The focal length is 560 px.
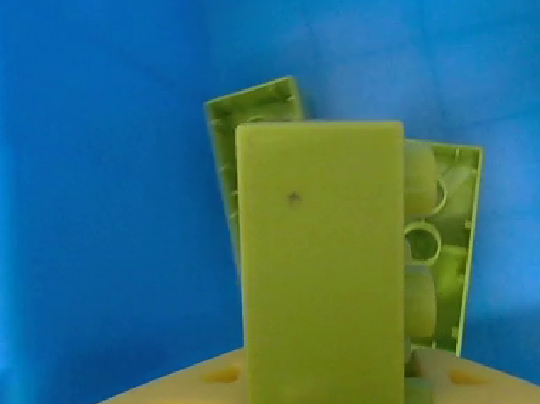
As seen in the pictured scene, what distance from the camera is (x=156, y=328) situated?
0.147m

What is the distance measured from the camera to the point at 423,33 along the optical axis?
193 mm

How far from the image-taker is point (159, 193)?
162 mm

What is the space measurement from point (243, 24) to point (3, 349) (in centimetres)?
15.0

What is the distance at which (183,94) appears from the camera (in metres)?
0.191

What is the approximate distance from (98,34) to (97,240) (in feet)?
0.180

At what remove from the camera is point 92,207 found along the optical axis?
132 mm

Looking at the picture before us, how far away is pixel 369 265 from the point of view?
6.5 cm

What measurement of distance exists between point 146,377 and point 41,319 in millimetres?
38

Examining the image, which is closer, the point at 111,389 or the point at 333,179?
the point at 333,179

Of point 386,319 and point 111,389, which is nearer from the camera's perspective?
point 386,319

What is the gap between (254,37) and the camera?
21.2 cm

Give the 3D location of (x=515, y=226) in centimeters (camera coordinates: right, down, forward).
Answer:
(8.2, 0.8, 17.8)

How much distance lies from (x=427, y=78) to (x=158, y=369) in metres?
0.128

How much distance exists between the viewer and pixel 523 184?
0.179 meters

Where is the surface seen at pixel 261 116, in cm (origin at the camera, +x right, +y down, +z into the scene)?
(-0.3, -2.8, 18.7)

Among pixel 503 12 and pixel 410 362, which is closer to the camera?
pixel 410 362
